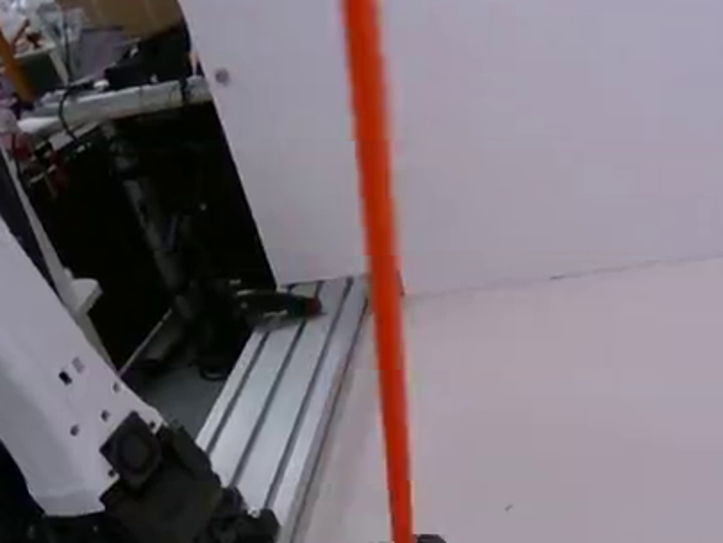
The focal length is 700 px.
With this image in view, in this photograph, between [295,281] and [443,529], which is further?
[295,281]

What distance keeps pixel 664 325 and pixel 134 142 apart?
169.1 centimetres

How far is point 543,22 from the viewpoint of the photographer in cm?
68.5

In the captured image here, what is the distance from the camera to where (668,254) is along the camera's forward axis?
0.777 metres

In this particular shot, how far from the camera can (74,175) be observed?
6.618ft

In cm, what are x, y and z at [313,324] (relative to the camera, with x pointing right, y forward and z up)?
(-5.3, 79.0, -6.0)

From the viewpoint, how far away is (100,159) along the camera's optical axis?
2093mm

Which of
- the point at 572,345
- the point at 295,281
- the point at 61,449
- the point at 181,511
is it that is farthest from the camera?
the point at 295,281

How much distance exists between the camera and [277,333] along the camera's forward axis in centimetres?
79.2

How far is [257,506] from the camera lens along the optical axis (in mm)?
557

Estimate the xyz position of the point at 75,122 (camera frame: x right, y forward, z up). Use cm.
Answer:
(-71.5, 182.6, 37.2)

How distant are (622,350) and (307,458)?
1.047ft

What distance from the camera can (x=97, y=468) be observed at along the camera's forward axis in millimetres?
359

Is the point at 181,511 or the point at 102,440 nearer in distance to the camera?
the point at 102,440

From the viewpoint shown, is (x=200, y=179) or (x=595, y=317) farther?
(x=200, y=179)

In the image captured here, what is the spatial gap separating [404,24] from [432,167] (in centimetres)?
15.1

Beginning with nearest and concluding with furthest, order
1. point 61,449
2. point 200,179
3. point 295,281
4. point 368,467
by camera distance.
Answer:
1. point 61,449
2. point 368,467
3. point 295,281
4. point 200,179

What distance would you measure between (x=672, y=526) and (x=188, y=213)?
174.1cm

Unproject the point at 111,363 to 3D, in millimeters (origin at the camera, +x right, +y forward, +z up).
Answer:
(-751, 2138, -279)

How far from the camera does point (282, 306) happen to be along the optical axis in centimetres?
81.3

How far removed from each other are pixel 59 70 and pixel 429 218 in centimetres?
216.1

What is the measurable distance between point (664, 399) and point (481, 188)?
0.307m

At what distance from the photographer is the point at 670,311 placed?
70.1 cm
